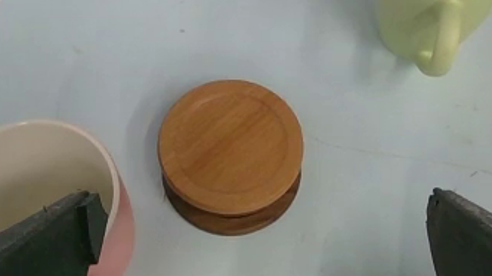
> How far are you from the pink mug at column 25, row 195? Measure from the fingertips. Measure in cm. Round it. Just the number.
21
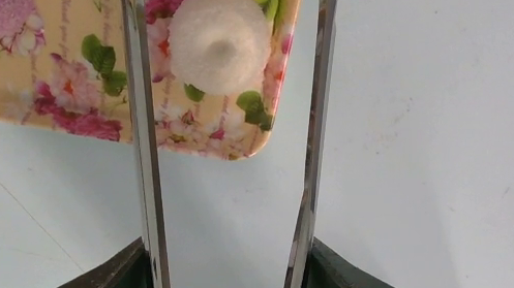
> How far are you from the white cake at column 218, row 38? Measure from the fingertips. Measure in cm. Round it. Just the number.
11
